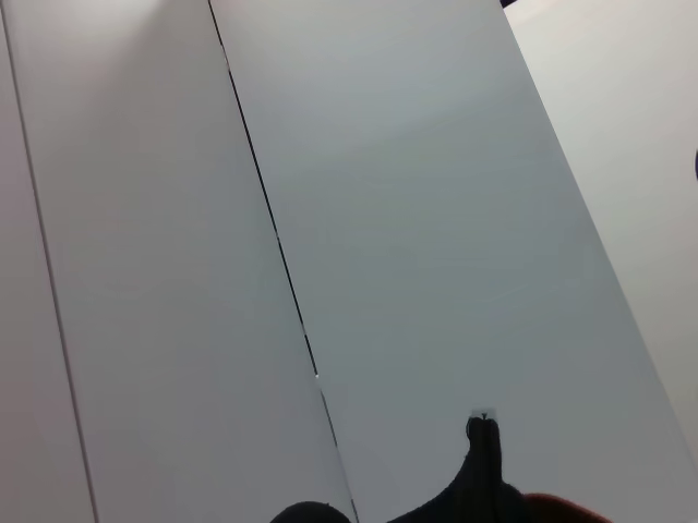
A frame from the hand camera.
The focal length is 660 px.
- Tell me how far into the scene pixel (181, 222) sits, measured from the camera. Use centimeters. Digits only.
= 80.8
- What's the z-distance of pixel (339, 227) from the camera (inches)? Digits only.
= 38.7
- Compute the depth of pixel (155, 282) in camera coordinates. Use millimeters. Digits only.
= 719
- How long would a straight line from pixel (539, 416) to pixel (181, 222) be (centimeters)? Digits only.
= 50.6
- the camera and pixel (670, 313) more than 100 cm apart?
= Yes.
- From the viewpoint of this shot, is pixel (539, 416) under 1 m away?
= Yes.
